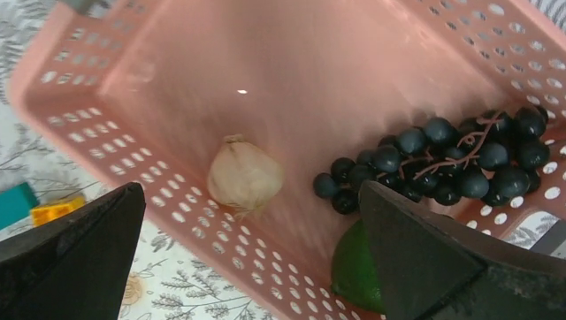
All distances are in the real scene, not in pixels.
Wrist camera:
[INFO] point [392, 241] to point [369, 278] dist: 13.9cm
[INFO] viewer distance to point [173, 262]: 30.1cm
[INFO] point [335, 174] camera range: 27.4cm
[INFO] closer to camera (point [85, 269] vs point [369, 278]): point [85, 269]
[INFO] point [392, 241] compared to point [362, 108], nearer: point [392, 241]
